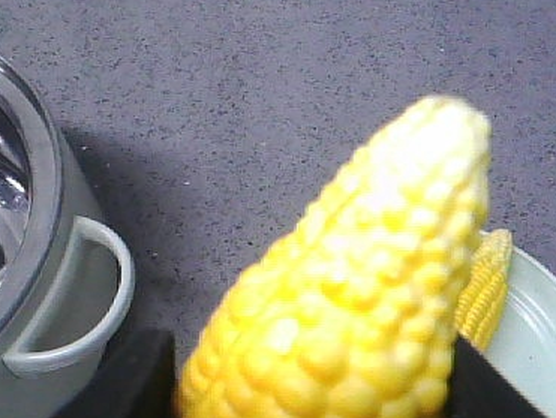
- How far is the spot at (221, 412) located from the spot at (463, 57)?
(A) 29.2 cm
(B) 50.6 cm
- B
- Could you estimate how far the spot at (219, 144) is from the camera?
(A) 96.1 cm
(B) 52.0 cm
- B
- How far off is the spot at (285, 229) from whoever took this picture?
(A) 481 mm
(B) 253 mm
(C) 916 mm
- A
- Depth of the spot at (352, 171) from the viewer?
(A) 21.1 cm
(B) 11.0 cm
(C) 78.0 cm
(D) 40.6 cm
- B
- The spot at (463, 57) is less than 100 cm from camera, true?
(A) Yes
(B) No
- A
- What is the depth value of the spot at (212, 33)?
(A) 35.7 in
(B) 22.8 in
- B
